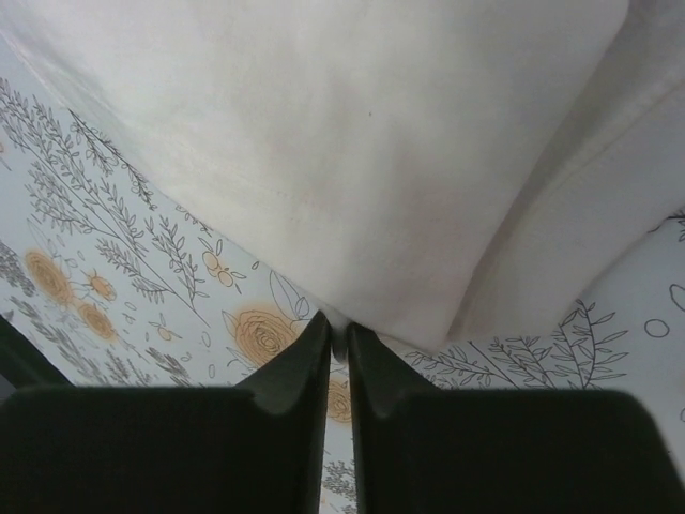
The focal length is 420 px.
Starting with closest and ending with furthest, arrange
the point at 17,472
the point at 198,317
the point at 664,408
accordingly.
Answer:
the point at 17,472
the point at 664,408
the point at 198,317

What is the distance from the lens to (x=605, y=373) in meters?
0.132

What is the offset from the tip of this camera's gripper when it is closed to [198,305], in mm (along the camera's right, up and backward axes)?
(-71, -3, -61)

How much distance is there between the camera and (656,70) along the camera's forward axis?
0.301 feet

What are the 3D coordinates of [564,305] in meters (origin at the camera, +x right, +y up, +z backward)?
(0.067, -0.013, -0.126)

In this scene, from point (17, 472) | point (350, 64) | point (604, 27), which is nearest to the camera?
point (17, 472)

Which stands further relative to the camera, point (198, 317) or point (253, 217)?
point (198, 317)

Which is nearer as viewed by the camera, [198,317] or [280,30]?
[280,30]

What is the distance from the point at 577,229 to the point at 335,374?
118 mm

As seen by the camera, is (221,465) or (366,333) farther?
(366,333)

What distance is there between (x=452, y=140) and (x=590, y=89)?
0.109ft

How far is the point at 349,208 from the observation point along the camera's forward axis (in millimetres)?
124

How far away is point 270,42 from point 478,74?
5.5 cm

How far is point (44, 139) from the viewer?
0.656ft

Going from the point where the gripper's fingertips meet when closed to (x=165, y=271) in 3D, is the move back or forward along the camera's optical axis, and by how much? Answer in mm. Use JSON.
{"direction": "forward", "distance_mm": 59}

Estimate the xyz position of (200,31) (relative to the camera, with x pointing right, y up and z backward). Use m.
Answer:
(-0.039, 0.063, -0.113)

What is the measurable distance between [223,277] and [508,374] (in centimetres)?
12.5

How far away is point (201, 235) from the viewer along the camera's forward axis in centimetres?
18.4

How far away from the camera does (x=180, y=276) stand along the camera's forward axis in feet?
0.674

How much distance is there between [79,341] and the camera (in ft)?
0.967

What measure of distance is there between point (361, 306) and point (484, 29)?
3.17 inches

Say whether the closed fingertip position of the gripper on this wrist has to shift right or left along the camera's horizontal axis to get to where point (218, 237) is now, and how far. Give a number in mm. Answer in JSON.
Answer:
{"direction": "left", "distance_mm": 52}

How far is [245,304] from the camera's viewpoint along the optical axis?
0.636 ft

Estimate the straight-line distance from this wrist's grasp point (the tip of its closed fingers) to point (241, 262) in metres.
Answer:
0.056

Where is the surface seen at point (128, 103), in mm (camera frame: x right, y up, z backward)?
(-67, 50, -130)

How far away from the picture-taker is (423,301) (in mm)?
132

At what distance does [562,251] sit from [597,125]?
3.5cm
